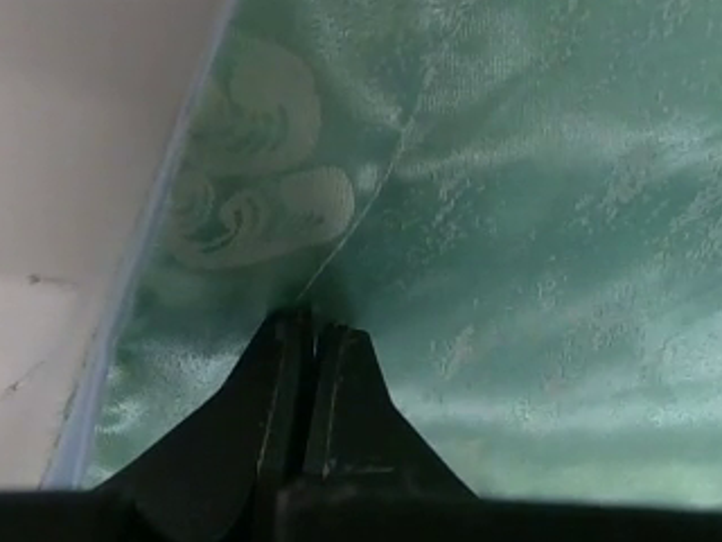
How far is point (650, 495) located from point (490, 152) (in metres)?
0.12

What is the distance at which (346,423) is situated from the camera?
0.325 feet

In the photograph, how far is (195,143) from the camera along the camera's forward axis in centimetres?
11.4

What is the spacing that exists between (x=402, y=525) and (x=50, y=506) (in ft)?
0.05

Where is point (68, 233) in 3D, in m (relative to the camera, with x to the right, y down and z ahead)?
(-0.040, -0.005, 0.121)

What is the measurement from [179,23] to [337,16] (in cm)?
1.9

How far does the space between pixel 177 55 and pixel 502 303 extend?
2.92 inches

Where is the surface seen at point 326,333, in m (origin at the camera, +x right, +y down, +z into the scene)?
(-0.005, 0.010, 0.138)

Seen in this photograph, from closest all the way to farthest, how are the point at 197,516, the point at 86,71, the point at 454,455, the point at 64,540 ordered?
the point at 64,540 → the point at 197,516 → the point at 86,71 → the point at 454,455

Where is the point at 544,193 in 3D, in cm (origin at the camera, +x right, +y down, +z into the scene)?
(2.8, -1.2, 13.7)

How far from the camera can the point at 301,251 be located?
5.24 inches

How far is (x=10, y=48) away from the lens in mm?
99

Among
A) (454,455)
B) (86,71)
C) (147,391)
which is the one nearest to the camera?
(86,71)

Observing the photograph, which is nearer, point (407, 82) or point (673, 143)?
point (407, 82)

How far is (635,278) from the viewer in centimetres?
15.8

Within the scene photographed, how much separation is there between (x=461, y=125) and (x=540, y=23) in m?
0.02

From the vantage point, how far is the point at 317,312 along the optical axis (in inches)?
5.64

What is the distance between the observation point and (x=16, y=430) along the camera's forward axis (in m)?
0.15

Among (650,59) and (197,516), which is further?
(650,59)

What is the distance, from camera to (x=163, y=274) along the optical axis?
0.13m

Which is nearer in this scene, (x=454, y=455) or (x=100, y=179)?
(x=100, y=179)

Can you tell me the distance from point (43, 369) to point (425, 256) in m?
0.06

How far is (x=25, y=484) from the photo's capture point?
16.2 cm
